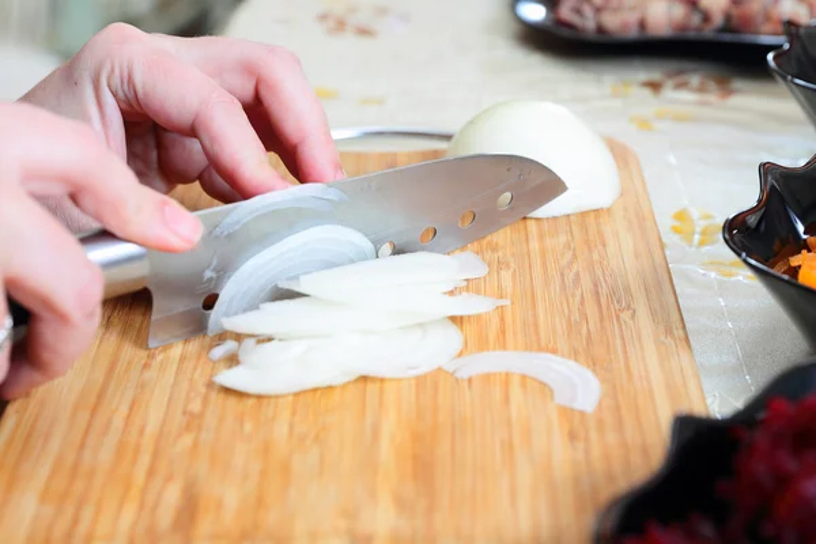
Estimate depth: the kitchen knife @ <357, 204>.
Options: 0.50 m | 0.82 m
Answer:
0.50 m
